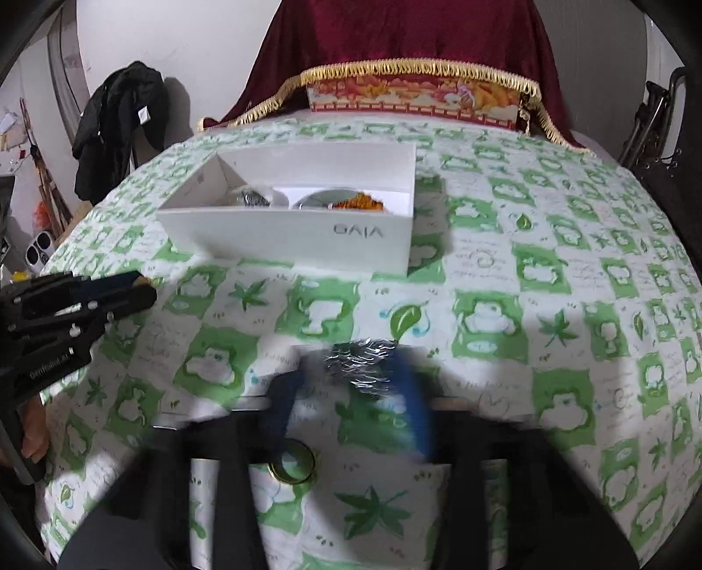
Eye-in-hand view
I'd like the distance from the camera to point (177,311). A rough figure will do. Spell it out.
Fifteen centimetres
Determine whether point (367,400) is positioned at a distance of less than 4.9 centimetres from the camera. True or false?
False
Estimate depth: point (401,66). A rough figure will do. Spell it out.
Thirty-three centimetres
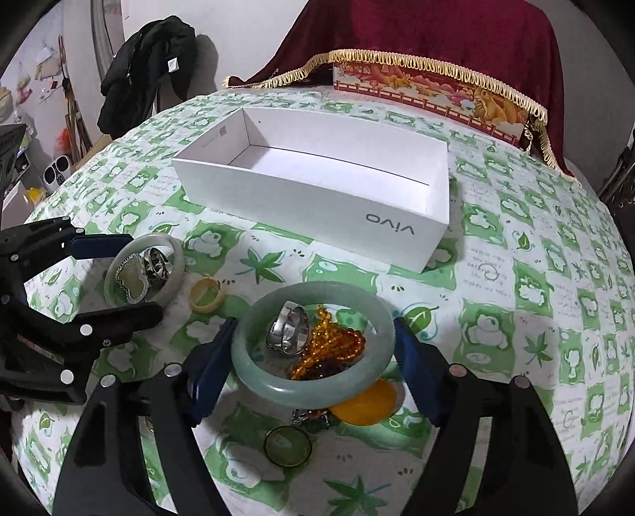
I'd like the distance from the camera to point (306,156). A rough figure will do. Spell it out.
Twenty-one centimetres
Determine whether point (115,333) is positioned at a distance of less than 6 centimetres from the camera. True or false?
False
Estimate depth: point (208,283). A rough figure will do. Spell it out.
Thirteen centimetres
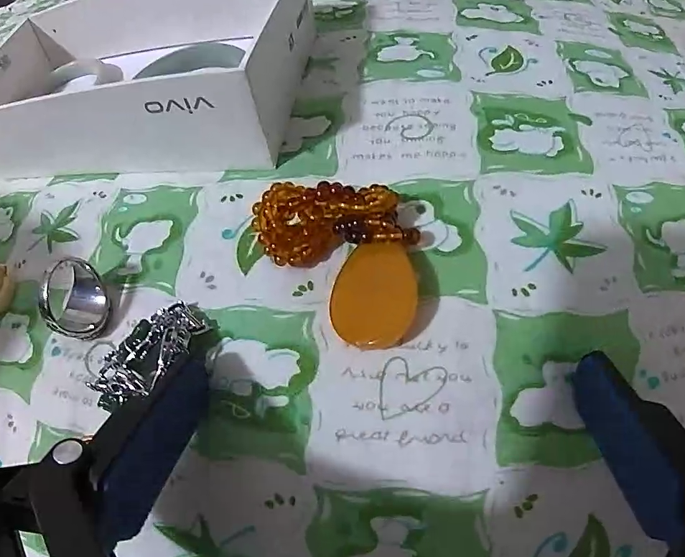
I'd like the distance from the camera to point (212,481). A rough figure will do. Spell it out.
Ten centimetres
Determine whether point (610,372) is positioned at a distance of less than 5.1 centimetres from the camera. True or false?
False
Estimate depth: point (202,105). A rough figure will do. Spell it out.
Thirteen centimetres
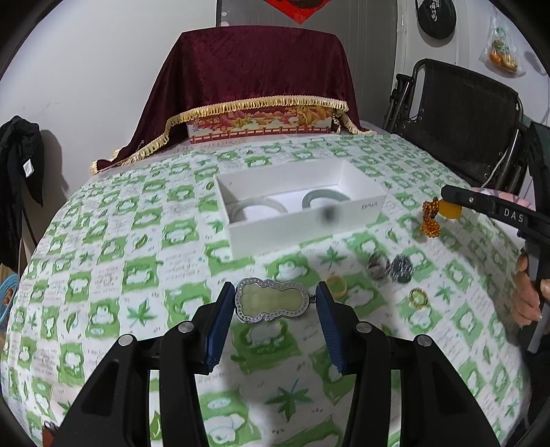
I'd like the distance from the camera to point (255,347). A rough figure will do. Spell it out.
Fourteen centimetres
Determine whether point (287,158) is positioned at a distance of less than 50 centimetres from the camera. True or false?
True
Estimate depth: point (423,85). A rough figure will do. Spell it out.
Fifty-six centimetres
